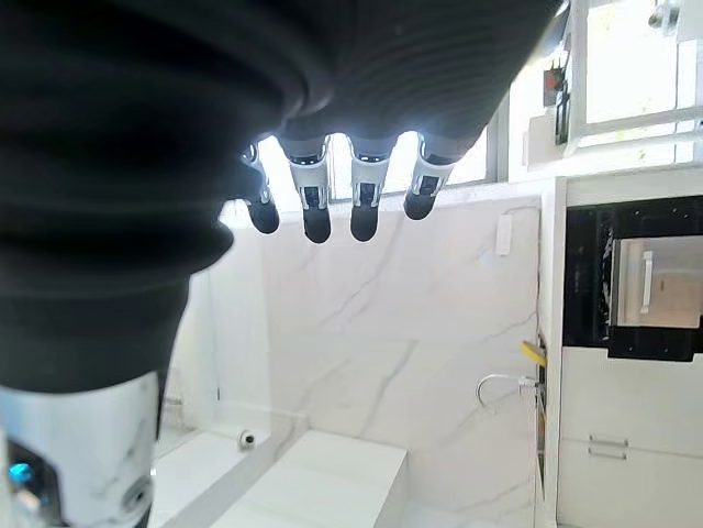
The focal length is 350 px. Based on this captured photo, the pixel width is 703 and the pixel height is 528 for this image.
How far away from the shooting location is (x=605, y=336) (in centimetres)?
129.1

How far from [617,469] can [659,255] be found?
0.852 m

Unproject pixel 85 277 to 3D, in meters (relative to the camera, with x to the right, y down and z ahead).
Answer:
(-0.033, 0.000, 0.046)

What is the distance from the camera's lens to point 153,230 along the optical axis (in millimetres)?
48

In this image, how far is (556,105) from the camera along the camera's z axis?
1.417 metres

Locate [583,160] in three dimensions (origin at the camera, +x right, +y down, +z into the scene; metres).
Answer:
(1.029, -0.501, 1.456)

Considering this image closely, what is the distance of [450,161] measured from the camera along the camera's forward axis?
0.109m

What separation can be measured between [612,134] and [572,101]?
228 millimetres

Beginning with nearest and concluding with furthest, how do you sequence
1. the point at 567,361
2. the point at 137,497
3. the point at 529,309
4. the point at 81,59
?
the point at 81,59 < the point at 137,497 < the point at 567,361 < the point at 529,309

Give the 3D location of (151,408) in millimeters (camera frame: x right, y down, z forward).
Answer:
(-32, 22, 61)

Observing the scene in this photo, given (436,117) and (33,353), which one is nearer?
(33,353)

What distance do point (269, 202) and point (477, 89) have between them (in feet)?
0.498

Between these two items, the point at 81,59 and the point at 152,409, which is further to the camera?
the point at 152,409

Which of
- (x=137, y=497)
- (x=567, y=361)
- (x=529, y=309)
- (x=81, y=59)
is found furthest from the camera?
(x=529, y=309)

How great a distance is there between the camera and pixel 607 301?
4.121 ft

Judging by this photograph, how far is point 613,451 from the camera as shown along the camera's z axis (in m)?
1.318

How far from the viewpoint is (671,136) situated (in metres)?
1.341

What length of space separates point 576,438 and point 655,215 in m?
0.877

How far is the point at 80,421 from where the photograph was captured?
0.053 metres

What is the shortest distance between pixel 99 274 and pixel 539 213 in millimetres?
2016

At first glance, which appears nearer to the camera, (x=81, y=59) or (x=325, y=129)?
(x=81, y=59)

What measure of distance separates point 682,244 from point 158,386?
4.605 ft

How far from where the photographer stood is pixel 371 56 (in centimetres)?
5.7
